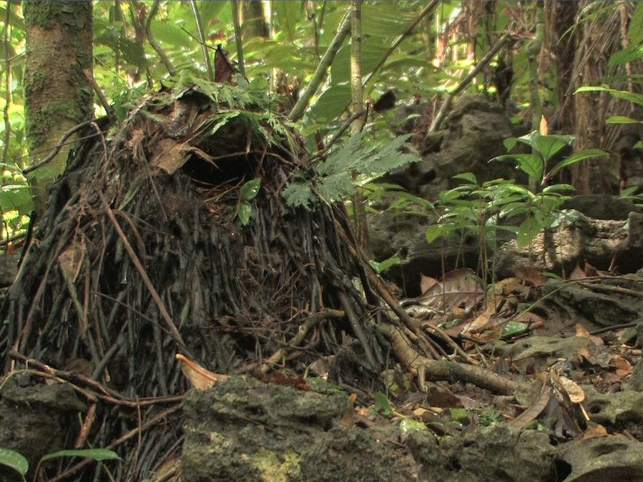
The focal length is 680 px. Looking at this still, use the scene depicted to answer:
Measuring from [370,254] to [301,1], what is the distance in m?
2.90

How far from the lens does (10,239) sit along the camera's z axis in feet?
10.1

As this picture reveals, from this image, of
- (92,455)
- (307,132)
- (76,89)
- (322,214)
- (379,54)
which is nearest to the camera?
(92,455)

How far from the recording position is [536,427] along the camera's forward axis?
6.32ft

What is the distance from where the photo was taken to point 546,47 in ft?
16.3

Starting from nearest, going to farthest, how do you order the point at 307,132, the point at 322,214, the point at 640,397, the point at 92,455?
the point at 92,455
the point at 640,397
the point at 322,214
the point at 307,132

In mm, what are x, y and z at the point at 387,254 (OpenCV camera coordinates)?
(434, 92, 4449)

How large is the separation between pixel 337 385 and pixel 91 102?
6.92ft

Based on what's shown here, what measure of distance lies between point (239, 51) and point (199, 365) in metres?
1.94

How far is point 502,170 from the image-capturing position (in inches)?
190

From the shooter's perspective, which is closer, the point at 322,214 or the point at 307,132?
the point at 322,214

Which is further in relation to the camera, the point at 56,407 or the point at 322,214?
the point at 322,214

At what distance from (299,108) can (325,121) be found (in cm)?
68

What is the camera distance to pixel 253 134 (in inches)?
94.1

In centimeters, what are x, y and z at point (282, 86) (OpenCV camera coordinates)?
(-31, -120, 533)

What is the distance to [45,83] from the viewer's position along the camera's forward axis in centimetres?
332

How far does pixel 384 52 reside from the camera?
4.92m

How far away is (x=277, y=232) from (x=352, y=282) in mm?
403

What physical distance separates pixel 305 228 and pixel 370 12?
2882 mm

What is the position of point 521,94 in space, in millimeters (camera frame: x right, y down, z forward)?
(2098, -1532, 7020)

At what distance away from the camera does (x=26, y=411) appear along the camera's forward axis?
1.84 metres

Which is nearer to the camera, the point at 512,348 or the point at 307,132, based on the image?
the point at 512,348

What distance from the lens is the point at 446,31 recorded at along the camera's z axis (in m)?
6.01
